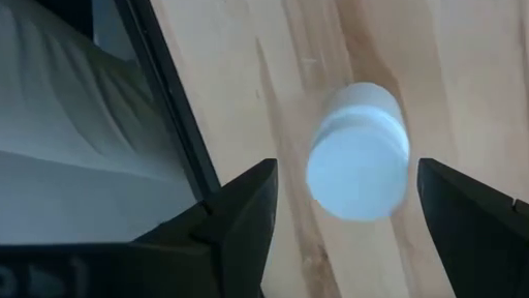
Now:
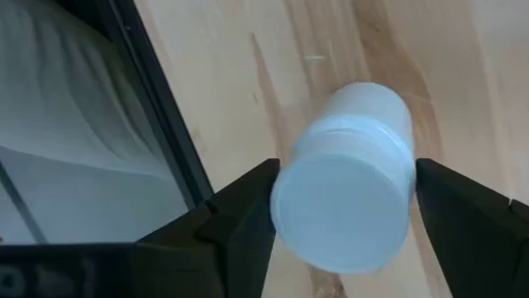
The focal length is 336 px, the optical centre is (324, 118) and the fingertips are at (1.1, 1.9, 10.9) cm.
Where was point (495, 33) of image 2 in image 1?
[449, 46]
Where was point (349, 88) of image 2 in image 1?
[353, 88]
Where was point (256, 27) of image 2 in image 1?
[260, 32]
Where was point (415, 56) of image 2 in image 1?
[389, 61]
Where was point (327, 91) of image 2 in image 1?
[318, 88]
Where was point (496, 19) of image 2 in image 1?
[450, 35]
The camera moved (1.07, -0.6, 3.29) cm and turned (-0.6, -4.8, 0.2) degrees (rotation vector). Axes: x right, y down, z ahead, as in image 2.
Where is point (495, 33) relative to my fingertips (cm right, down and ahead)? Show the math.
In image 1: (449, 46)
Lens distortion: small
Corrected for the turn = (449, 46) rotated by (0.6, 4.8, -0.2) degrees = (482, 39)
Shift in x = 482 - 495 = -13 px
Pixels from centre = 482 - 324 = 158 px
Depth = (focal length × move right - pixels from centre × move ahead) / shift = (336 × 1.07 - 158 × 3.29) / (-13) = (359.52 - 519.82) / (-13) = -160.3 / (-13) = 12.3 cm
Right of the camera = (x - centre x) × depth / focal length = (495 - 324) × 12.3 / 336 = 6.3 cm
Down from the camera = (y - centre y) × depth / focal length = (33 - 118) × 12.3 / 336 = -3.1 cm
Offset = (right, down, depth) - fingertips = (6.3, -3.1, 12.3) - (1.1, 1.9, 10.9) = (5.2, -5.0, 1.4) cm
If I closed now, would that point be between the fingertips? no
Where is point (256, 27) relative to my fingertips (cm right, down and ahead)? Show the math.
In image 1: (260, 32)
Lens distortion: small
Corrected for the turn = (260, 32) rotated by (0.6, 4.8, -0.2) degrees = (288, 29)
Shift in x = 288 - 256 = 32 px
Pixels from centre = 288 - 324 = -36 px
Depth = (focal length × move right - pixels from centre × move ahead) / shift = (336 × 1.07 - (-36) × 3.29) / 32 = (359.52 - (-118.44)) / 32 = 477.96 / 32 = 14.9 cm
Right of the camera = (x - centre x) × depth / focal length = (256 - 324) × 14.9 / 336 = -3.0 cm
Down from the camera = (y - centre y) × depth / focal length = (27 - 118) × 14.9 / 336 = -4.0 cm
Offset = (right, down, depth) - fingertips = (-3.0, -4.0, 14.9) - (1.1, 1.9, 10.9) = (-4.1, -5.9, 4.0) cm
If I closed now, would that point be between the fingertips? no
